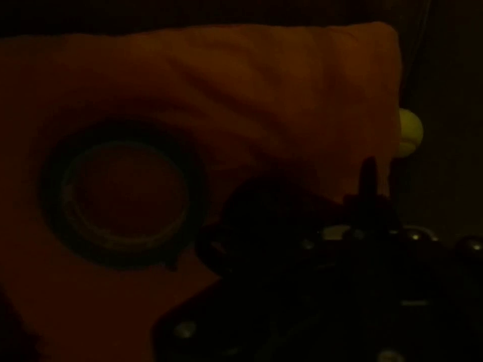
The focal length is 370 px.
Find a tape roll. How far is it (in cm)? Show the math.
Position in the image: (53, 199)
Edge pixels: (103, 264), (141, 124)
Span in the image = sqrt((141 - 103)^2 + (264 - 124)^2) = 145 px
Actual span: about 10.5 cm
Depth = focal length * actual span / span in the image = 370 * 10.5 / 145 = 26.8 cm
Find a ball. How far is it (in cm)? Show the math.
Position in the image: (411, 131)
Edge pixels: (408, 155), (412, 112)
Span in the image = sqrt((412 - 408)^2 + (155 - 112)^2) = 43 px
Actual span: about 5.1 cm
Depth = focal length * actual span / span in the image = 370 * 5.1 / 43 = 43.9 cm
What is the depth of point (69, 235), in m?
0.25
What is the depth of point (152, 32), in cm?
28.4
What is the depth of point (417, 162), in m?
0.45
